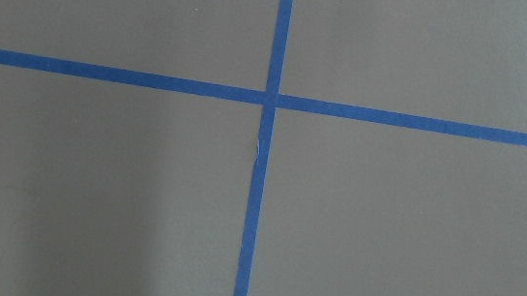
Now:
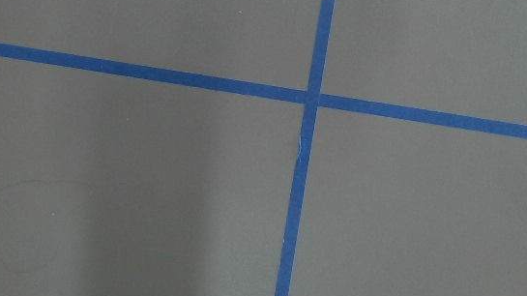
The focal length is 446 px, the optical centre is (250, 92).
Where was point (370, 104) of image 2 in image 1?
[329, 105]
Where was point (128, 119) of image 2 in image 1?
[76, 121]
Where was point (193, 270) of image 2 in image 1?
[148, 277]
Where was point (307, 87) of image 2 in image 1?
[265, 88]
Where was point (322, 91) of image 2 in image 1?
[280, 92]
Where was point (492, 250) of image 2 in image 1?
[446, 247]
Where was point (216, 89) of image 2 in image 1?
[171, 89]
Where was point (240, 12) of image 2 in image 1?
[196, 9]
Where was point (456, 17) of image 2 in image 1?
[413, 18]
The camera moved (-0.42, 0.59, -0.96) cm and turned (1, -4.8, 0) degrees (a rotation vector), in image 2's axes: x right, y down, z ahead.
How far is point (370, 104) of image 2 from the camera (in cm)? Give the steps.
Match in image 1: (329, 105)
Lens distortion: small
With the camera's turn undone = (329, 105) rotated by (-1, 4.8, 0) degrees = (368, 113)
Shift in y = 113 − 104 = 9 px, too small to triangulate
Depth ≈ 34.2 cm
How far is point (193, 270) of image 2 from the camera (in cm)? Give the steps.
Match in image 1: (148, 277)
Lens distortion: small
With the camera's turn undone = (148, 277) rotated by (-1, 4.8, 0) degrees = (186, 283)
Shift in y = 283 − 270 = 13 px
Pixels from centre = 283 − 92 = 191 px
Depth = (focal length × move down − pixels from centre × move ahead) / shift = (446 × 0.59 − 191 × (-0.96)) / 13 = (263.14 − (-183.36)) / 13 = 446.5 / 13 = 34.3 cm
